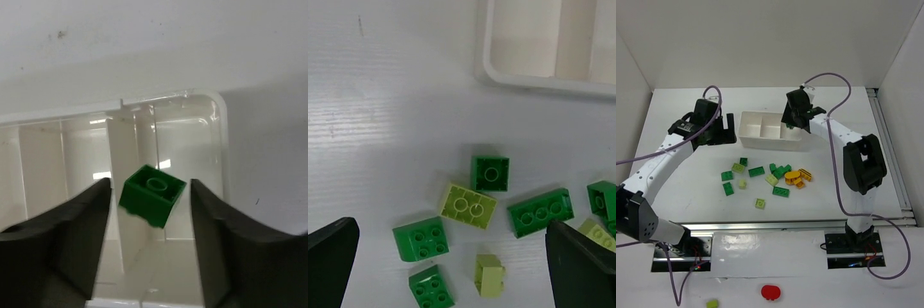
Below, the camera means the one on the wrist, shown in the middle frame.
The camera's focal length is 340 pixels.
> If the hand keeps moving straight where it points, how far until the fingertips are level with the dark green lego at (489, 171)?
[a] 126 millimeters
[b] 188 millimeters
[a]
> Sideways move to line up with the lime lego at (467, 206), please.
12 millimeters to the right.
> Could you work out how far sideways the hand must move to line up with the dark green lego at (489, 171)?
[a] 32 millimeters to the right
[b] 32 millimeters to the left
[a]
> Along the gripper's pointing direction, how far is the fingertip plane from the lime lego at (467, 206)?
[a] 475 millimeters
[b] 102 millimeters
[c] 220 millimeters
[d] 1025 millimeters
[b]
